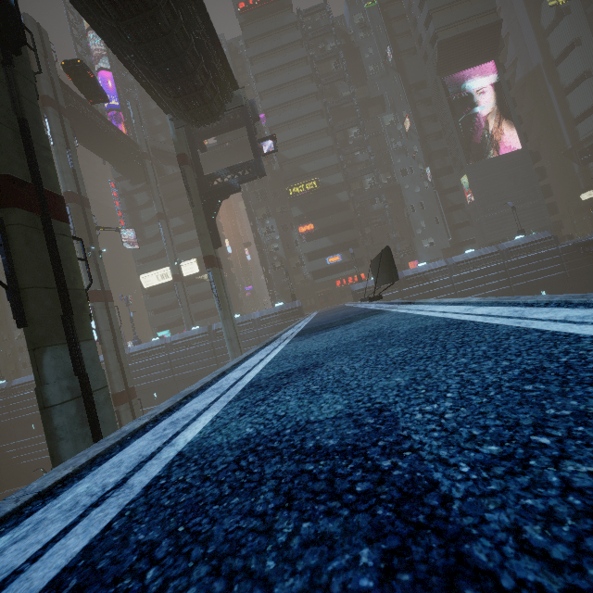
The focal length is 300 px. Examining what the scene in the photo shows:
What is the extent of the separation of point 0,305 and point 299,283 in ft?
193

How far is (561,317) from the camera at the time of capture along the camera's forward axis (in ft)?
8.50

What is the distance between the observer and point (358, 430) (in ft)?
4.95

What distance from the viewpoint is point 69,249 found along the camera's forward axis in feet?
35.1

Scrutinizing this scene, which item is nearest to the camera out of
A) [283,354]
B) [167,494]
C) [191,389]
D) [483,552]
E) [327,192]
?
[483,552]

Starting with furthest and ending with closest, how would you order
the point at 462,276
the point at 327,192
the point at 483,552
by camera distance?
the point at 327,192 → the point at 462,276 → the point at 483,552

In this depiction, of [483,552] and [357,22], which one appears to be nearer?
[483,552]

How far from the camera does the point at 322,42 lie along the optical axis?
49.6 m

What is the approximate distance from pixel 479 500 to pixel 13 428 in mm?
58006

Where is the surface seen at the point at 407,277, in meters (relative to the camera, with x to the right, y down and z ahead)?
(13.33, -2.29, 35.69)

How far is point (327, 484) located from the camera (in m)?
1.13

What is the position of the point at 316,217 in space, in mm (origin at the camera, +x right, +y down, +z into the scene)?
(3120, -12408, 46438)

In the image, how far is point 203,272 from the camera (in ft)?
164

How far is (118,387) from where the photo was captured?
989 inches

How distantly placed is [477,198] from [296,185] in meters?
27.6

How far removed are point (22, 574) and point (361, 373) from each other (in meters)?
2.17

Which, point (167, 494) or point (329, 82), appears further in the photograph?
point (329, 82)

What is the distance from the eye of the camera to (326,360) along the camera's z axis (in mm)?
3555

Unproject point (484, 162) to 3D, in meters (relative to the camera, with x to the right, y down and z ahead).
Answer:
(28.56, -20.38, 45.12)

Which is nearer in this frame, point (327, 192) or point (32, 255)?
point (32, 255)

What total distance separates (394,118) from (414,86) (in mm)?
7572

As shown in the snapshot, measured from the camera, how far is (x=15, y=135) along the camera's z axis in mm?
9789

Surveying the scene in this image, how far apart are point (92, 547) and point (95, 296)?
29.4 metres
